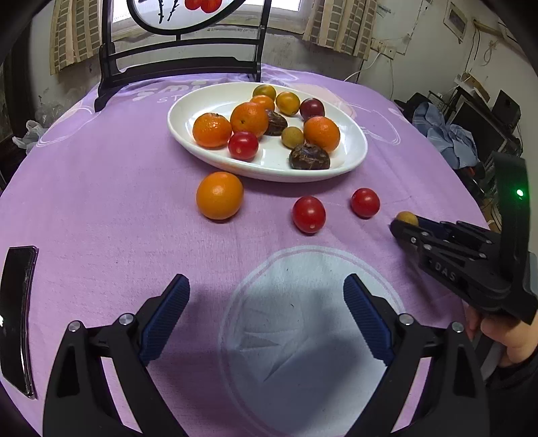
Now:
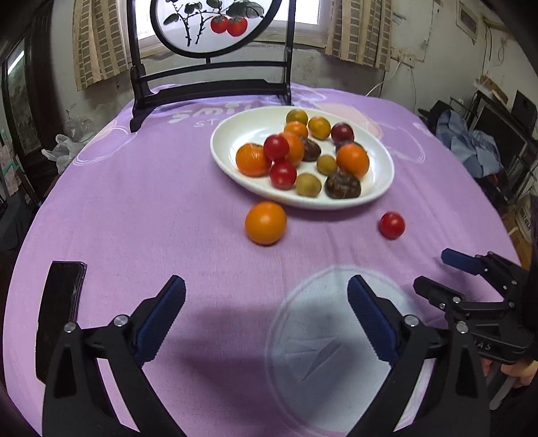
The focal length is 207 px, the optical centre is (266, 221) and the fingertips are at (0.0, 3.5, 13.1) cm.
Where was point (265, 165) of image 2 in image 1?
[224, 136]
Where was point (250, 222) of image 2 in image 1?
[201, 195]
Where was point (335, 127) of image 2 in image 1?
[305, 102]
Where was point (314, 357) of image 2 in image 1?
[277, 353]
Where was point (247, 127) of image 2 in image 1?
[210, 101]
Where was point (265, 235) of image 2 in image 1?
[218, 209]
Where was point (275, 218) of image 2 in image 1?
[230, 190]
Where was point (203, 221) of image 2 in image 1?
[153, 196]
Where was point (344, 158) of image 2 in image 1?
[312, 130]
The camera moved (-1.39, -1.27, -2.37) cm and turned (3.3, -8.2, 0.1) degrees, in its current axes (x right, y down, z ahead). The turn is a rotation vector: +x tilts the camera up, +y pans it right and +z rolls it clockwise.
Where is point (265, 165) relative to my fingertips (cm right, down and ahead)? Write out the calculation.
In image 1: (224, 136)
Lens distortion: too large to triangulate
Depth by eye ≈ 23.1 cm
Right of the camera ≈ -0.1 cm
Down from the camera ≈ -6.5 cm
From the fingertips = (right, down, depth) − fingertips = (-0.1, -6.5, 23.1) − (0.0, 3.5, 13.1) = (-0.1, -10.0, 10.0) cm
If I closed now, would that point be between the fingertips? no
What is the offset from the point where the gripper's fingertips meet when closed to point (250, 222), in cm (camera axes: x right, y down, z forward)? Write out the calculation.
In image 1: (201, 195)
Lens distortion: too large to triangulate
Depth by eye ≈ 18.2 cm
Right of the camera = (x − centre x) × depth ÷ focal length = (250 − 266) × 18.2 ÷ 207 = -1.4 cm
Down from the camera = (y − centre y) × depth ÷ focal length = (222 − 221) × 18.2 ÷ 207 = 0.1 cm
From the fingertips = (right, down, depth) − fingertips = (-1.4, 0.1, 18.2) − (0.0, 3.5, 13.1) = (-1.4, -3.4, 5.1) cm
If I closed now, would that point be between the fingertips? no
